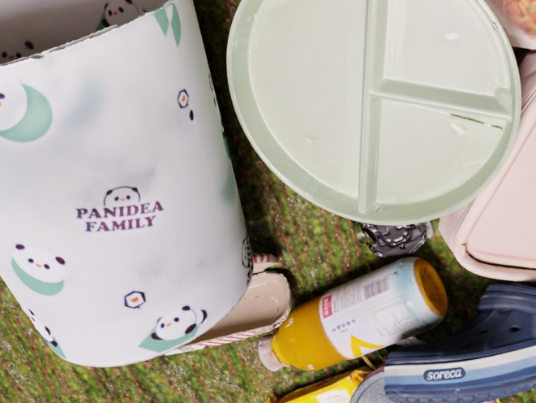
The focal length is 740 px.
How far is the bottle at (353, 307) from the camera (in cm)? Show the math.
Edges: (261, 361), (442, 281)
Real span ≈ 18.5 cm
Apparent span = √((442 - 261)² + (361 - 281)²) = 198 px
Depth = focal length × real span / apparent span = 740 × 18.5 / 198 = 69.1 cm
